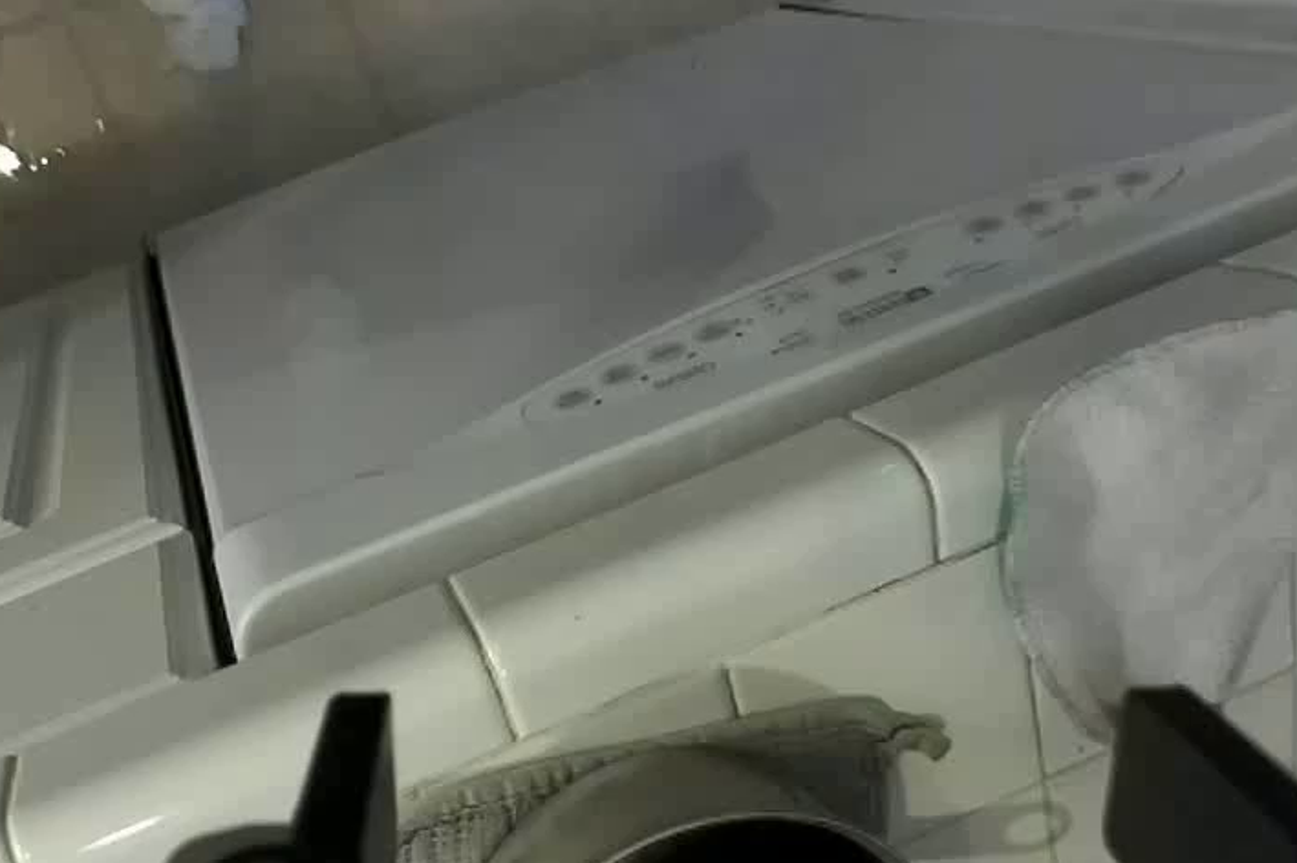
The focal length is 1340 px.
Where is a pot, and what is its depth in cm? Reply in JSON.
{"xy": [593, 821], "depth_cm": 43.0}
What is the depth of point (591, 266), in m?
0.740
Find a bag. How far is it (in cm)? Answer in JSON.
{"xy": [456, 862], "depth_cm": 44.9}
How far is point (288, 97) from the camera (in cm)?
122.5
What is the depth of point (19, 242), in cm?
122.8
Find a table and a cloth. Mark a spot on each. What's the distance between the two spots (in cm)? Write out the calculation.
Table: pixel (694, 576), depth ≈ 43.3 cm
Cloth: pixel (1177, 465), depth ≈ 44.4 cm
Difference across the image ≈ 16.5 cm
Depth difference = 44.4 − 43.3 = 1.1 cm
Straight-line distance = √(difference across the image² + depth difference²) = √(16.5² + 1.1²) = 16.5 cm
